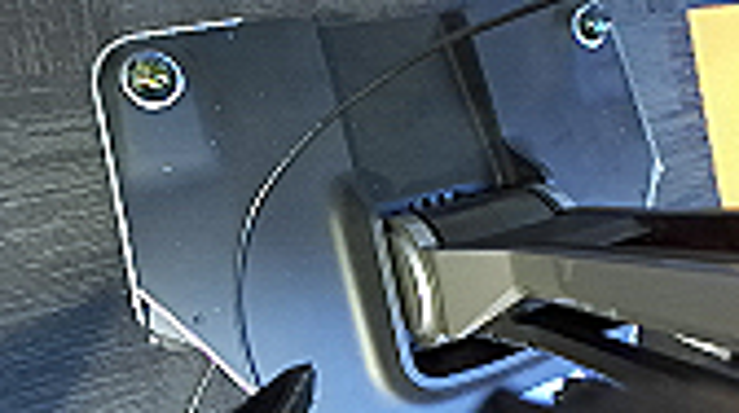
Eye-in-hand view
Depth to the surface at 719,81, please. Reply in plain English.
As far as I can tell, the surface at 719,81 is 96.2 centimeters from the camera.
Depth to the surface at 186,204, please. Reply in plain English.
As far as I can tell, the surface at 186,204 is 37.1 centimeters from the camera.
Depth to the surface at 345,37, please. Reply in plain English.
As far as I can tell, the surface at 345,37 is 48.4 centimeters from the camera.
